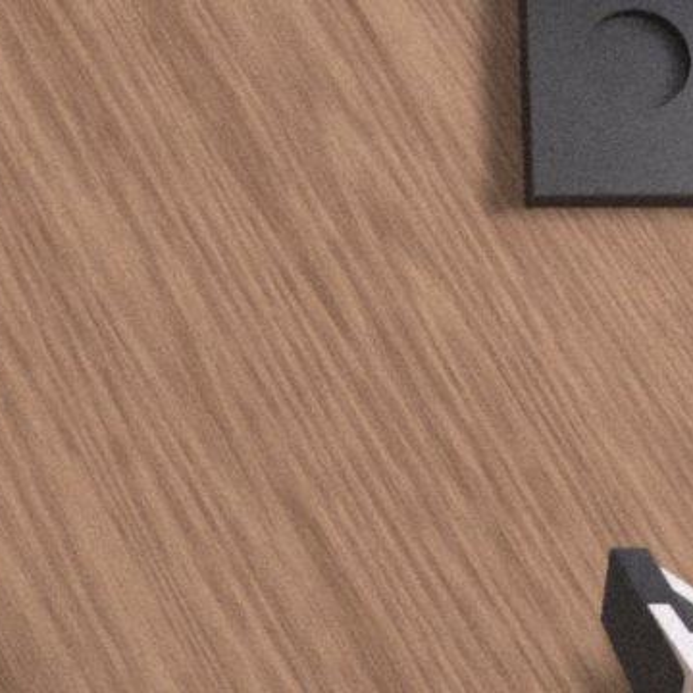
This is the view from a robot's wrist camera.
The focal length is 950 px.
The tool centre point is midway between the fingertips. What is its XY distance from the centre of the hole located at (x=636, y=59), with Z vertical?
146mm
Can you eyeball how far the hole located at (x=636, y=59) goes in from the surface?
4mm
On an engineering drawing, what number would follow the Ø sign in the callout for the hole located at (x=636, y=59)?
27mm
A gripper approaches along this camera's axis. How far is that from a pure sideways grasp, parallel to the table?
81 degrees
